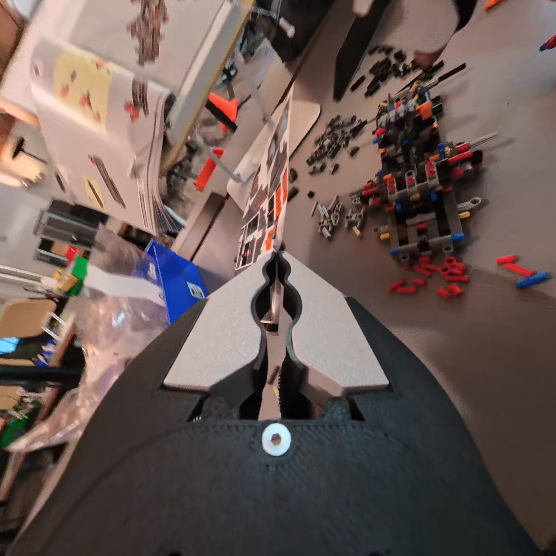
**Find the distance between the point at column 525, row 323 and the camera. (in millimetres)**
157 mm, roughly.

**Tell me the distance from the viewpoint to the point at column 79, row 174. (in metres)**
It's 0.381 m away.

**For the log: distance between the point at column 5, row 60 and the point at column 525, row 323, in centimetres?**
862.2 cm or so.

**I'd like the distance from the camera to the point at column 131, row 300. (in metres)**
It's 0.309 m away.

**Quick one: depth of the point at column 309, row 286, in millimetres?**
About 102 mm from the camera.

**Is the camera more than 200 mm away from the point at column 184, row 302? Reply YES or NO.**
YES

